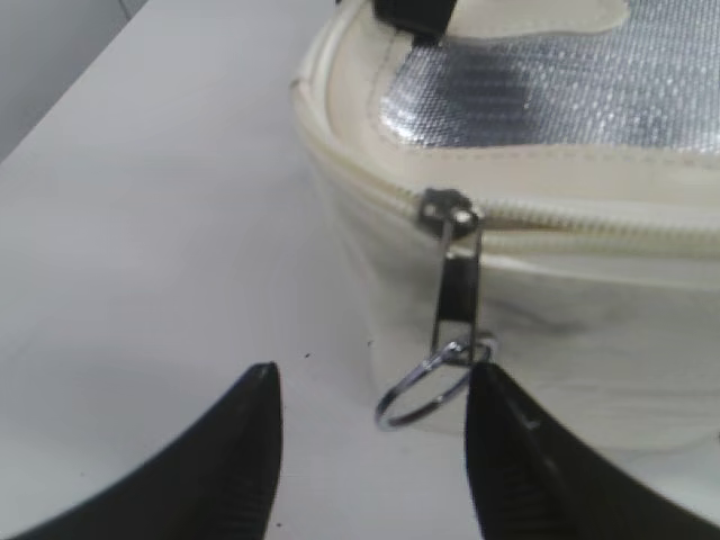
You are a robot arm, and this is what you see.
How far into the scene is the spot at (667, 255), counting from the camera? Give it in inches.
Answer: About 3.8 inches.
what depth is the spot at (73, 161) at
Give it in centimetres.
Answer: It's 32.0 centimetres away.
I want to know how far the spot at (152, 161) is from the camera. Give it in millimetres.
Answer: Looks like 313 millimetres.
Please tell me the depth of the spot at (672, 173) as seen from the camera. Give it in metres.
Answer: I'd say 0.103 metres.
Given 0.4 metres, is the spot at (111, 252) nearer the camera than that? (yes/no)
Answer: Yes.
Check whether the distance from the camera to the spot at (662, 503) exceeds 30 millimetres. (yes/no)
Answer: Yes.
